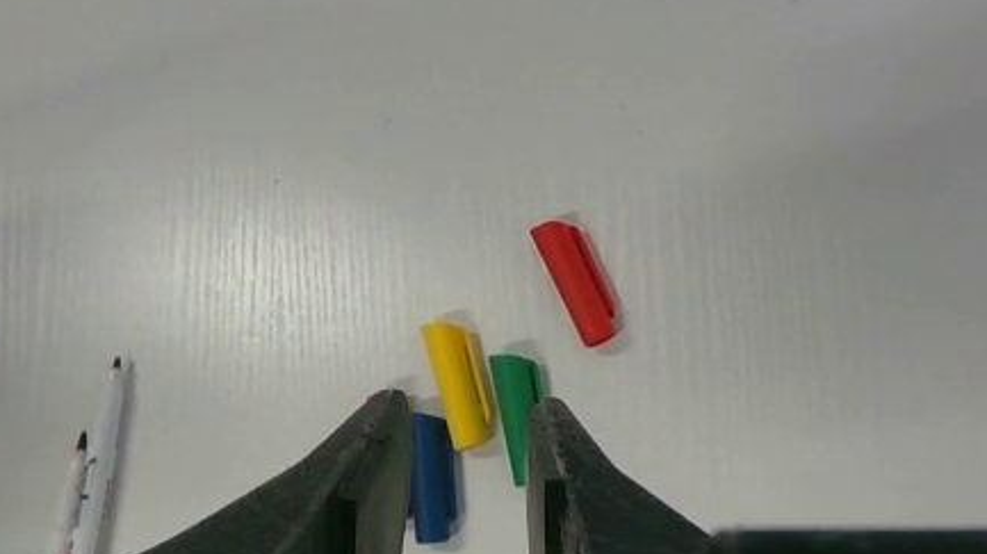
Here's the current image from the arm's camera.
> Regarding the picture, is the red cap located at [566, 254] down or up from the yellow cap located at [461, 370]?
Up.
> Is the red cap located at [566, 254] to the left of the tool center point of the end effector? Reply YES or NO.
NO.
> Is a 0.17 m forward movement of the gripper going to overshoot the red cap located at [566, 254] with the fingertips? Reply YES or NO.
YES.
